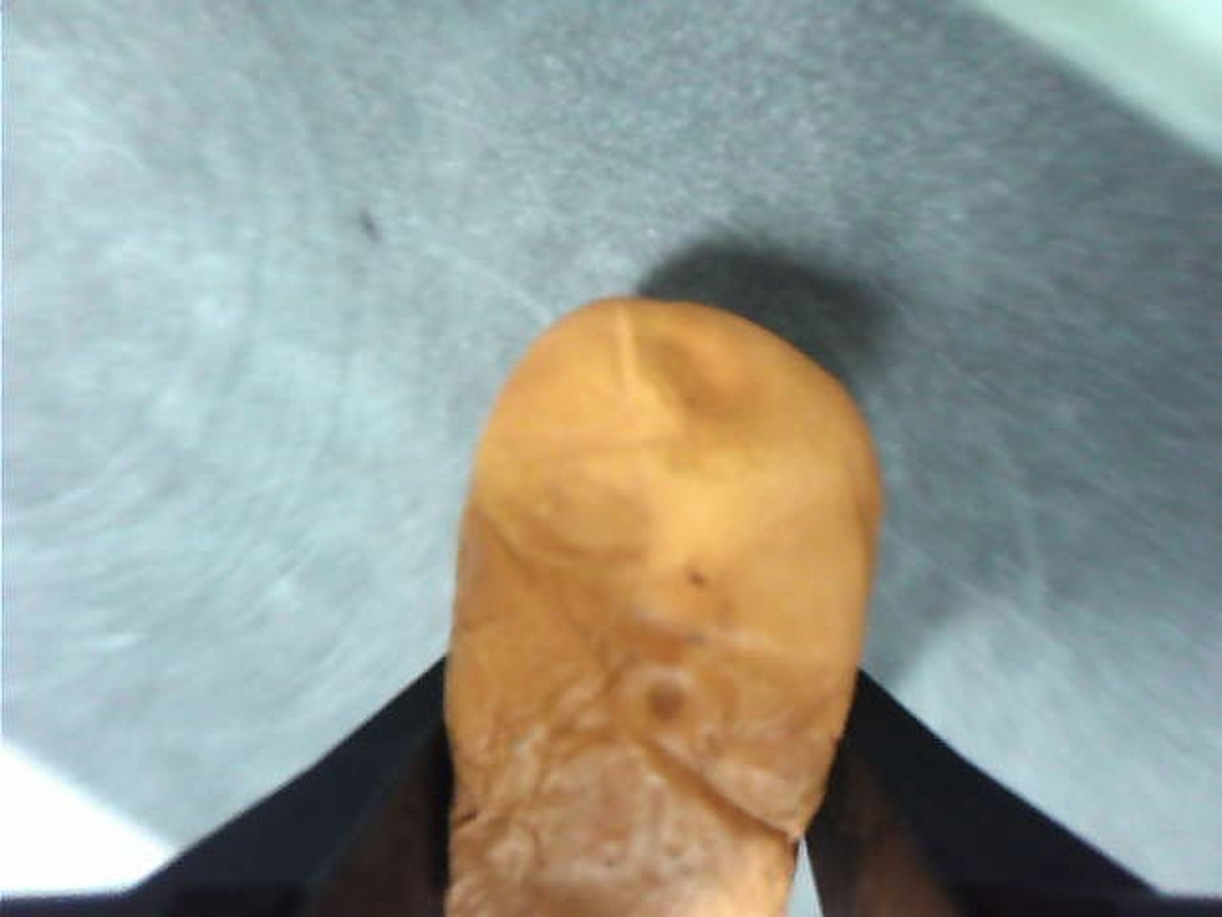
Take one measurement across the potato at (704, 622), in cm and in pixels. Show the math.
Actual size: about 4.7 cm
Edge pixels: (454, 599), (861, 637)
Size in the image = sqrt((861 - 454)^2 + (637 - 599)^2) = 409 px
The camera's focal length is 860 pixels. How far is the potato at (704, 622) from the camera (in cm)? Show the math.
Distance from the camera = focal length * actual size / size in the image = 860 * 4.7 / 409 = 9.9 cm
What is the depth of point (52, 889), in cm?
19.8
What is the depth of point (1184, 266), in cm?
12.0
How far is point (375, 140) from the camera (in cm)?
13.7
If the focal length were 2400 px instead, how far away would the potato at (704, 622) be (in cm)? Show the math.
Distance from the camera = focal length * actual size / size in the image = 2400 * 4.7 / 409 = 27.6 cm
